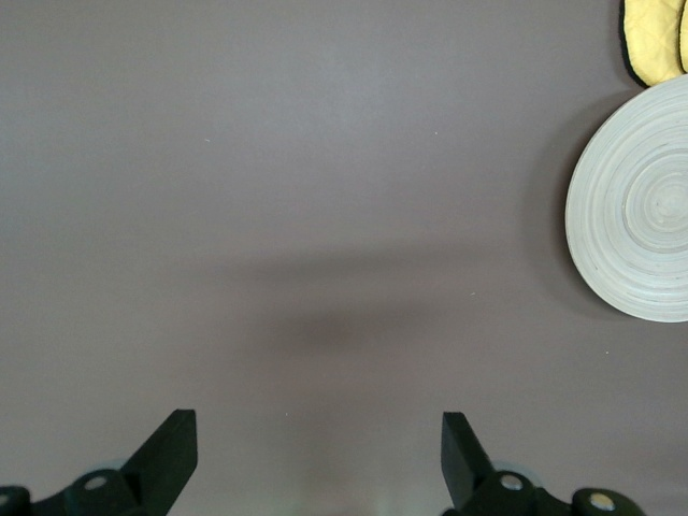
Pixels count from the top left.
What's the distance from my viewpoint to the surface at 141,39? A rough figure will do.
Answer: 48 cm or so.
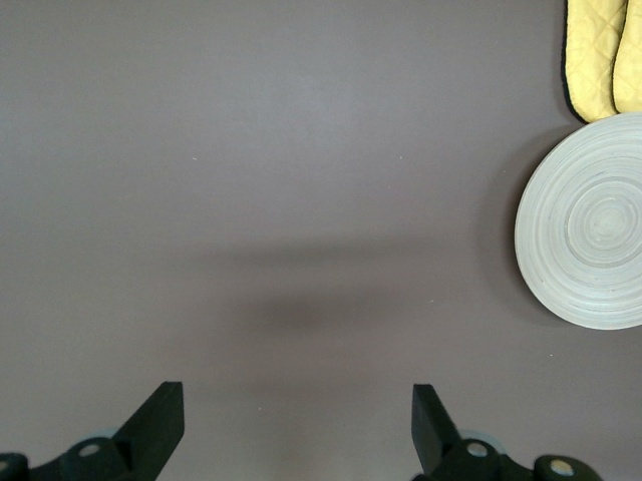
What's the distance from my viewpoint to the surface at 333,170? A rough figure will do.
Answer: 53 cm or so.
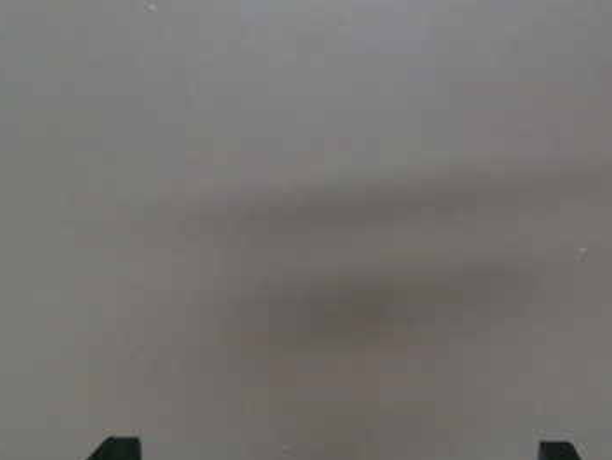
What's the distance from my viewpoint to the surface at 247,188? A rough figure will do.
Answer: 55 cm or so.
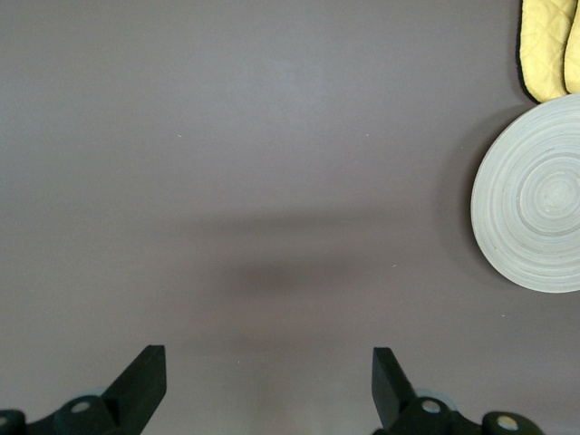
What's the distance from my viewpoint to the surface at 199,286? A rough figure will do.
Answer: 57 cm or so.
